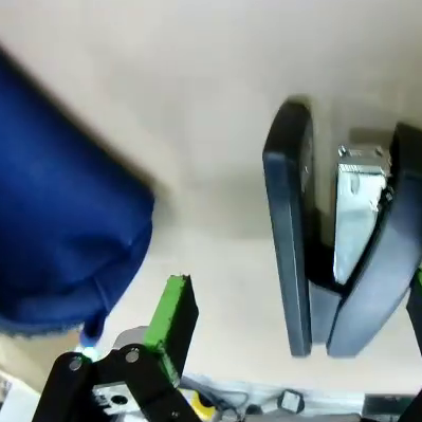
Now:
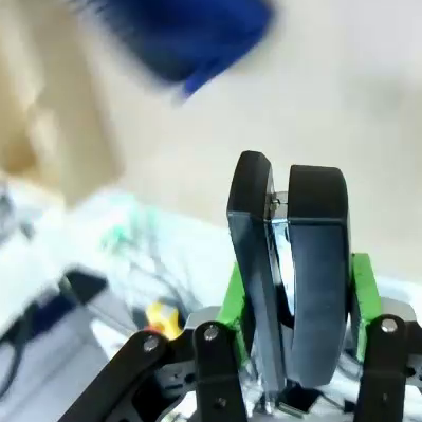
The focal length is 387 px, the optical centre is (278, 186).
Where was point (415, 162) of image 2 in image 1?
[391, 318]
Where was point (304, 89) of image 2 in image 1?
[223, 273]
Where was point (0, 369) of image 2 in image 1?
out of view
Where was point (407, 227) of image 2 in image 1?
[400, 362]
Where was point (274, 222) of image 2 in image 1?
moved
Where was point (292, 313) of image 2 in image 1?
moved
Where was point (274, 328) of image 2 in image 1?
moved
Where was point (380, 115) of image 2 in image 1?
hidden
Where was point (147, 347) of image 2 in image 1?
on the gripper
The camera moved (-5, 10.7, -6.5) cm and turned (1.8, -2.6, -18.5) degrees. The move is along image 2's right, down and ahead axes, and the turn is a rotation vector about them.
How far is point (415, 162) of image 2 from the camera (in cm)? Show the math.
Match in image 1: (391, 318)
Lens distortion: too large to triangulate
Depth by eye ≈ 24.8 cm
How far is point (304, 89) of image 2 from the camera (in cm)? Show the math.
Match in image 1: (223, 273)
Lens distortion: small
Without the rotation = (223, 273) rotated by (-1.8, 2.6, 18.5) degrees = (214, 266)
Disparity in y = 266 − 89 = 177 px
Pixels from centre = 266 − 186 = 80 px
Depth = (focal length × move down − pixels from centre × move ahead) ÷ disparity = (387 × 10.7 − 80 × (-6.5)) ÷ 177 = (4140.9 − (-520)) ÷ 177 = 4660.9 ÷ 177 = 26.3 cm
